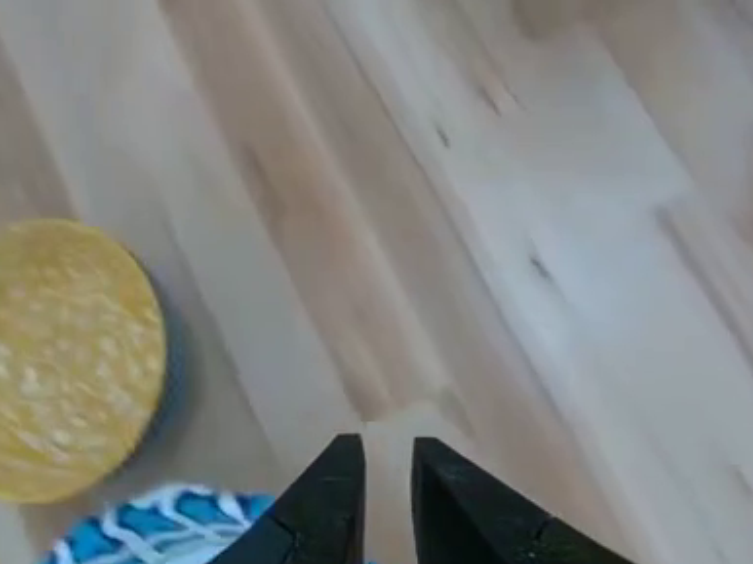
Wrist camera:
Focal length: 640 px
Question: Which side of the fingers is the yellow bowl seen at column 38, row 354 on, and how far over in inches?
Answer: Estimate: 5.8 inches to the left.

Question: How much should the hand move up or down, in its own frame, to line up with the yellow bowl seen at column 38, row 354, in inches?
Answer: It's 1.9 inches down in the gripper's frame.

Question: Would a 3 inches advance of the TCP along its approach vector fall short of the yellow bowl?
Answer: Yes

